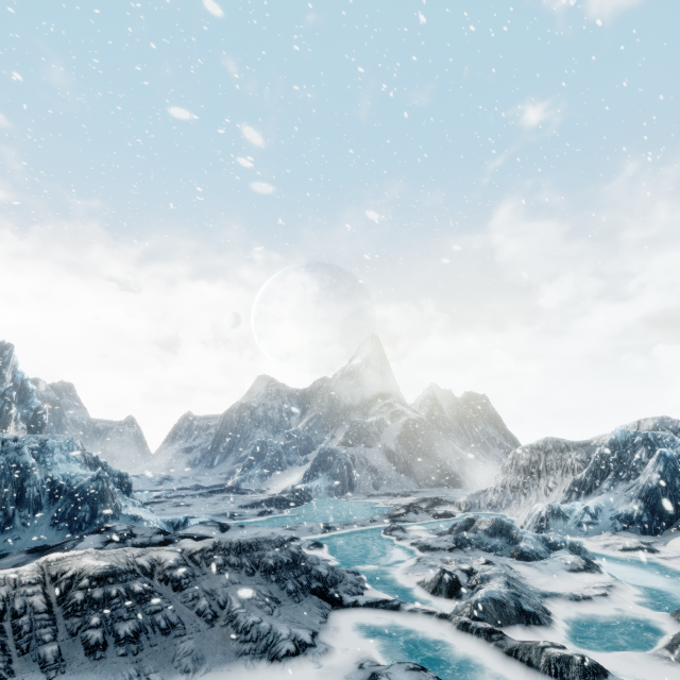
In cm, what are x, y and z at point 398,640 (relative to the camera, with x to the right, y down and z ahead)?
(127, 648, 734)

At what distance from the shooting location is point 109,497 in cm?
1753

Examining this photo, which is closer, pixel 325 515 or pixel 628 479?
pixel 628 479

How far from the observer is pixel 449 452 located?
50500 millimetres

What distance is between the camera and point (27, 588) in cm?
646

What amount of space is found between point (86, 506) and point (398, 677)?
57.4ft

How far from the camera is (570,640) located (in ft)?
23.3

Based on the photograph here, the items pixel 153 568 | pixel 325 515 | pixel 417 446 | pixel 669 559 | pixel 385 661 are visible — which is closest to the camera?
pixel 385 661

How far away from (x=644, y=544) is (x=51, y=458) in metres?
28.0

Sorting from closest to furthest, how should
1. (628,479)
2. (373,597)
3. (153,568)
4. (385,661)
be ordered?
(385,661) → (153,568) → (373,597) → (628,479)

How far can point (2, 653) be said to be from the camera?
17.3ft

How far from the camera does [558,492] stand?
23047 mm

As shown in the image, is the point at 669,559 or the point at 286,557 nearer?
the point at 286,557

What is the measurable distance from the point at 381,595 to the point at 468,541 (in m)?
5.87

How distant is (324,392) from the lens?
74812 millimetres

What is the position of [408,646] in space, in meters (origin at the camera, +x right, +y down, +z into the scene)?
(1.42, 6.35, 7.04)

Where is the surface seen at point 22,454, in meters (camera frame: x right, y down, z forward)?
(-15.55, 5.60, 16.67)

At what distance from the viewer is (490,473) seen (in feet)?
183

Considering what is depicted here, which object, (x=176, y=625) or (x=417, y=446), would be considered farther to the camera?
(x=417, y=446)

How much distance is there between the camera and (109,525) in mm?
14242

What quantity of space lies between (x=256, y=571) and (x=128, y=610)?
2.92 metres

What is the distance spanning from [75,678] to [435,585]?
7.90 m

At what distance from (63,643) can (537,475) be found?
27.9m
